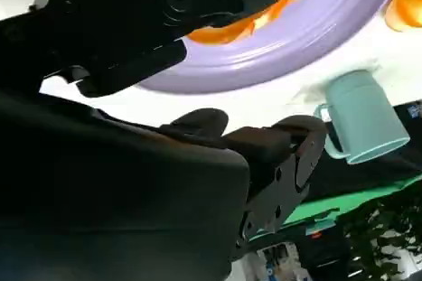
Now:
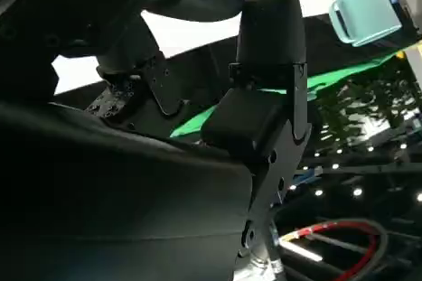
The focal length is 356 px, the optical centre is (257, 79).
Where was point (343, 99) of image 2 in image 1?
[374, 227]
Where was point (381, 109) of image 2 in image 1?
[420, 242]
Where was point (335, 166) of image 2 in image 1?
out of view
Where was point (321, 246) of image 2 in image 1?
out of view
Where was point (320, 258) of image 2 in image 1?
out of view
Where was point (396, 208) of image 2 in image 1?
out of view
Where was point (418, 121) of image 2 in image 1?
out of view
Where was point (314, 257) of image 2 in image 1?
out of view
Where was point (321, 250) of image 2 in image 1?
out of view
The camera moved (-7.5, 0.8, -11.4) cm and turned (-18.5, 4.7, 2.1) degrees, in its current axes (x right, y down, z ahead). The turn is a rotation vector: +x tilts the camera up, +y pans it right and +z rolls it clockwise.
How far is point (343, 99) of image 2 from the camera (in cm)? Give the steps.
In image 1: (374, 227)
Lens distortion: small
With the camera's turn undone = (374, 227) rotated by (18.5, -4.7, -2.1) degrees = (338, 99)
Parallax in x = 338 - 343 = -5 px, too small to triangulate
Estimated depth ≈ 453.5 cm
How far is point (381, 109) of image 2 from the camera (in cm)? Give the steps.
In image 1: (420, 242)
Lens distortion: small
With the camera's turn undone = (420, 242) rotated by (18.5, -4.7, -2.1) degrees = (377, 109)
Parallax in x = 377 - 381 = -4 px, too small to triangulate
Estimated depth ≈ 461.9 cm
